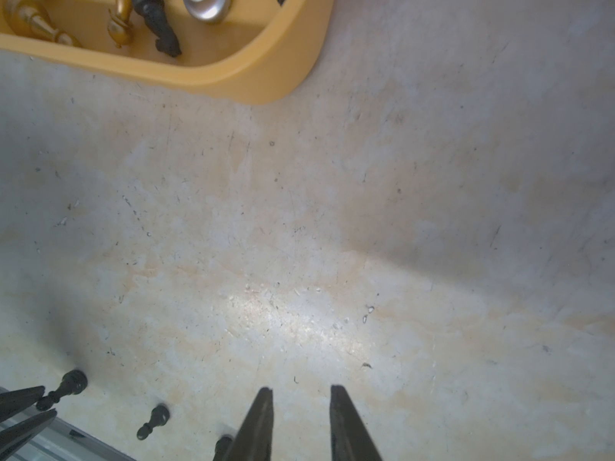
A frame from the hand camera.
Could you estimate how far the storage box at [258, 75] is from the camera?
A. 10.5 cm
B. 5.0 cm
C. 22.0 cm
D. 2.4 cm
A.
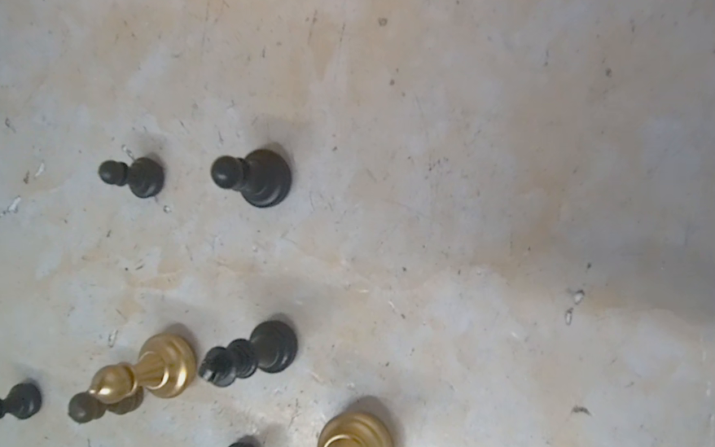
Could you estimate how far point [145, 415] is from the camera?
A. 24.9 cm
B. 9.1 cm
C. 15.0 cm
A.
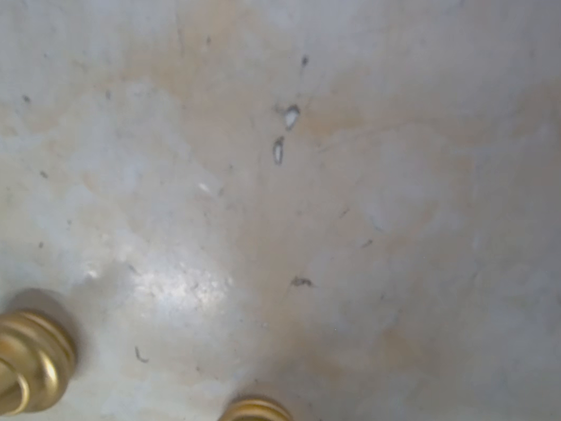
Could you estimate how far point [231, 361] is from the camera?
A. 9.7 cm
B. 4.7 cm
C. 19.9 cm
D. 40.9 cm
A.
